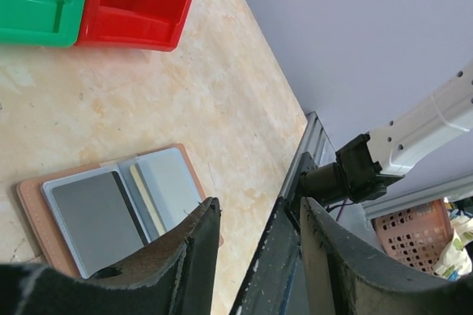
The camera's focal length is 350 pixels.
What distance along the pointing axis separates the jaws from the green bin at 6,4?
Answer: ~0.100 metres
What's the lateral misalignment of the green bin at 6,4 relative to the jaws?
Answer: 0.134 metres left
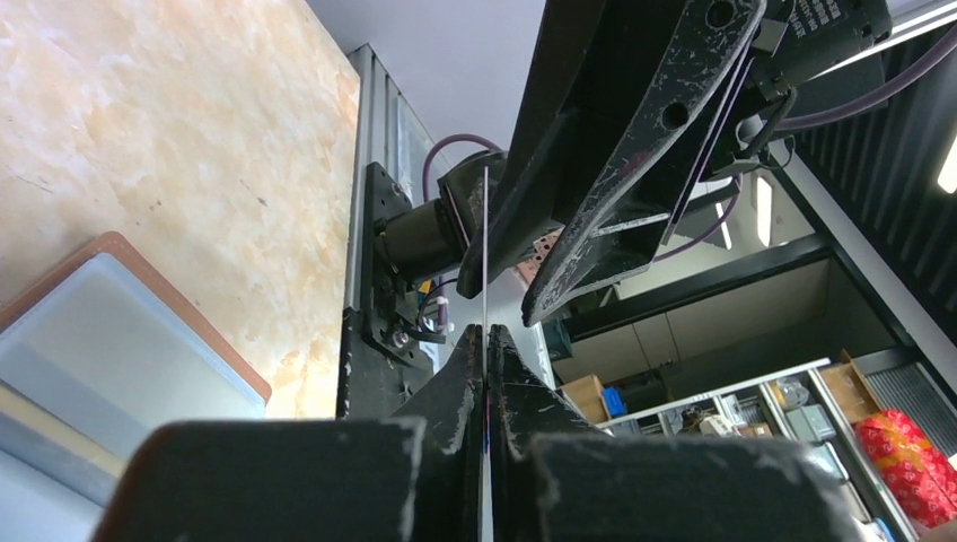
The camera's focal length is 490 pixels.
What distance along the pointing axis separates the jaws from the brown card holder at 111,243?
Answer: ~0.052 metres
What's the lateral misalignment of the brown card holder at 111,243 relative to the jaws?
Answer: 0.151 metres left
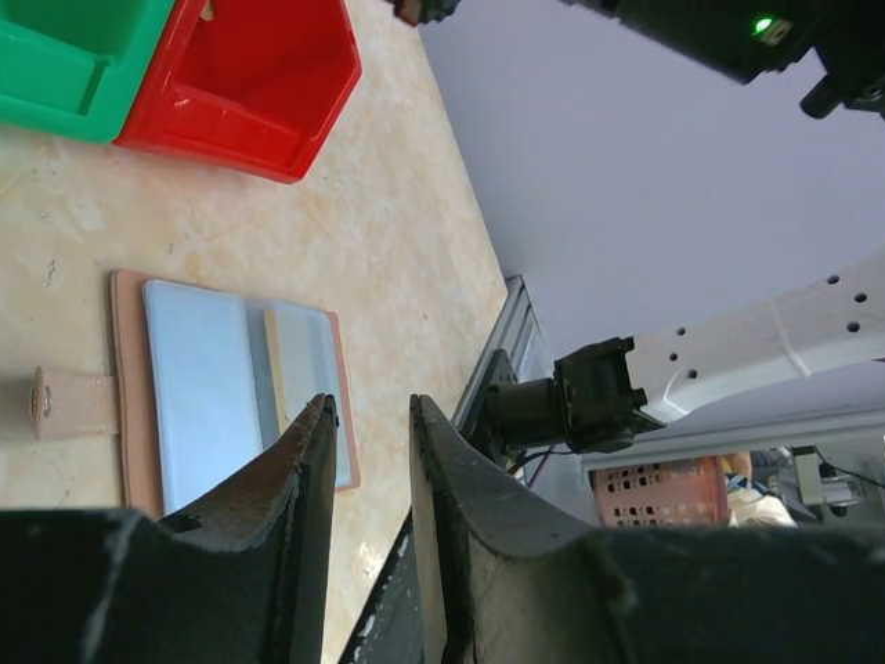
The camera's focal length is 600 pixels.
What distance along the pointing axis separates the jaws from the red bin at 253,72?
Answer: ~0.223 metres
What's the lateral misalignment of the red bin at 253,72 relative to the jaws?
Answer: 0.063 metres left
